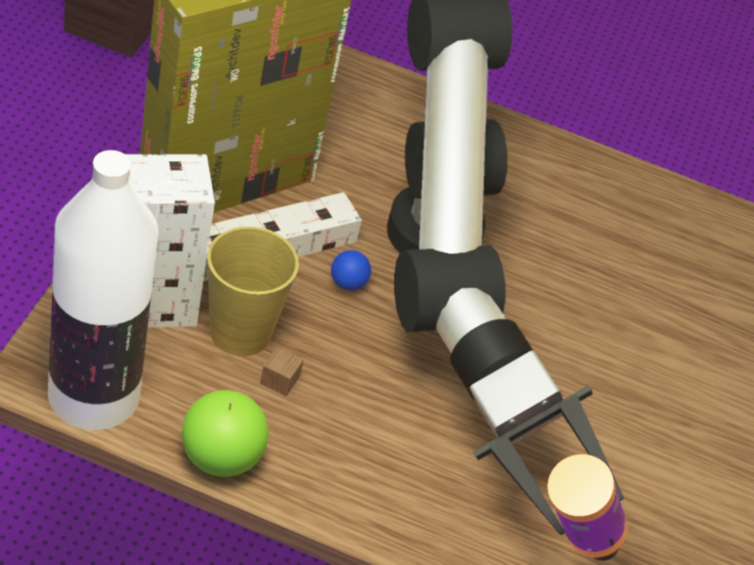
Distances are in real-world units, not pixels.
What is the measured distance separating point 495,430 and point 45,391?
1.433ft

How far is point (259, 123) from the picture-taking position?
170.1 centimetres

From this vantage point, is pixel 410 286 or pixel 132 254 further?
pixel 410 286

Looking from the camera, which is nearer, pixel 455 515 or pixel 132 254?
pixel 132 254

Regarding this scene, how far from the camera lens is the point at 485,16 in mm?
1649

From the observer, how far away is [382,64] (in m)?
1.984

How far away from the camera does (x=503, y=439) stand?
147.5 centimetres

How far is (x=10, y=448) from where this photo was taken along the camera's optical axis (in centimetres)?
240.2

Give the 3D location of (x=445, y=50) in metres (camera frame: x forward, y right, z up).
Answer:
(1.642, 0.069, 0.234)

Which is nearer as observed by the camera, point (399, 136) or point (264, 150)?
point (264, 150)

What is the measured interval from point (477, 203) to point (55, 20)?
1675mm

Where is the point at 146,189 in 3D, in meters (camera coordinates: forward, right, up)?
(1.521, -0.215, 0.086)

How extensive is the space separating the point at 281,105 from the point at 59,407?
15.55 inches

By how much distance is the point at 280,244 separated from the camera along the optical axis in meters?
1.611

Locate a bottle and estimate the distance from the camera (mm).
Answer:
(588, 506), 1359 mm

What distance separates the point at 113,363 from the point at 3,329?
3.675 feet

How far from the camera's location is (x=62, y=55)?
2.994 meters

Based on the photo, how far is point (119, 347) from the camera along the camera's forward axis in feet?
4.815
